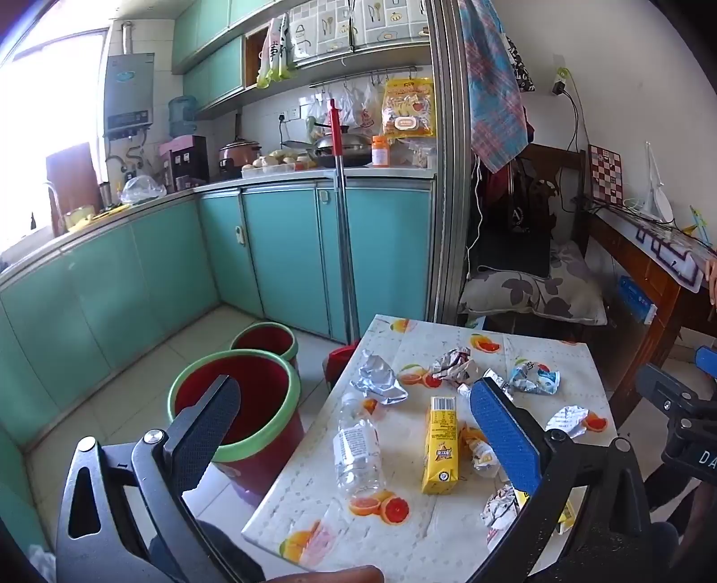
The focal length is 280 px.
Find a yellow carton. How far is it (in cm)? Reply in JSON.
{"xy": [442, 436], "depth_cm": 30.7}
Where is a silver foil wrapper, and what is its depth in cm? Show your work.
Location: (377, 381)
Edge pixels: (373, 398), (389, 365)
Size in pixels = √((389 − 373)² + (398 − 365)²) = 37 px
Actual size ≈ 6.2 cm
Depth = focal length × actual size / size in pixels = 280 × 6.2 / 37 = 46.9 cm
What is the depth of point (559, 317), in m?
0.678
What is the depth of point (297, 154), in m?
1.189
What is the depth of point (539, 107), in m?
0.805
